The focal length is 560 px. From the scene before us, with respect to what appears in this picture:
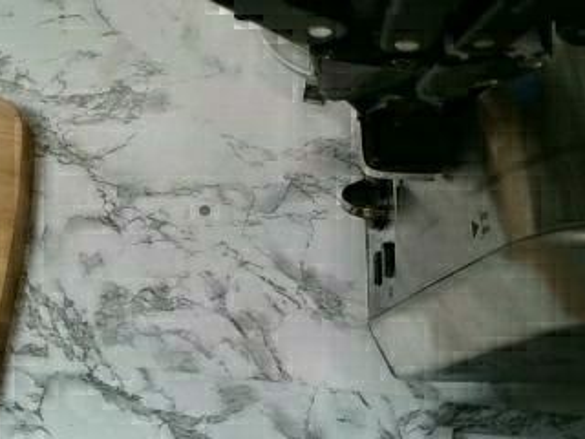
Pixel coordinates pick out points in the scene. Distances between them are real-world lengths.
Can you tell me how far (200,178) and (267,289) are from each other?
0.243ft

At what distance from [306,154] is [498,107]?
171 millimetres

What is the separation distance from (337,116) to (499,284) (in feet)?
0.639

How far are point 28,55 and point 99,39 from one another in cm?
4.2

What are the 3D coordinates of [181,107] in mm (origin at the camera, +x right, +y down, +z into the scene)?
(-65, -66, 330)

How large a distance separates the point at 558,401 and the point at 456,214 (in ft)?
0.570

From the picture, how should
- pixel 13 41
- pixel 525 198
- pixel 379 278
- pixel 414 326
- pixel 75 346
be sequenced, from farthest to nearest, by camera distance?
pixel 13 41
pixel 75 346
pixel 379 278
pixel 414 326
pixel 525 198

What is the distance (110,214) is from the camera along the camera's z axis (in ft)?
0.996

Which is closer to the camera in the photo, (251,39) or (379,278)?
(379,278)

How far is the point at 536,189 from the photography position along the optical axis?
155 mm

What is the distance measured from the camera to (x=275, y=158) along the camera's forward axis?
1.073ft

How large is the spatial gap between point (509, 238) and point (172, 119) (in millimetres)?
221

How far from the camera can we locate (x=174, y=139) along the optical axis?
32.3 cm

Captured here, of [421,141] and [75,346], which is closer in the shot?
[421,141]

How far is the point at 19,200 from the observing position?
11.11 inches

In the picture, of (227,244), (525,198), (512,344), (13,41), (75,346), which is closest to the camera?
(525,198)

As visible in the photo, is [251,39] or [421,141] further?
[251,39]

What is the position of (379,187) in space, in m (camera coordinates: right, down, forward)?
(0.040, -0.015, 0.262)

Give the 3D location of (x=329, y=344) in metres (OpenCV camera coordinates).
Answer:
(0.020, 0.065, 0.295)

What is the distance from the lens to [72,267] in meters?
0.291

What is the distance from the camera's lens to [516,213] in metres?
0.159

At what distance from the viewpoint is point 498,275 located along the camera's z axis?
6.55 inches

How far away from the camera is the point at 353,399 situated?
0.945 feet
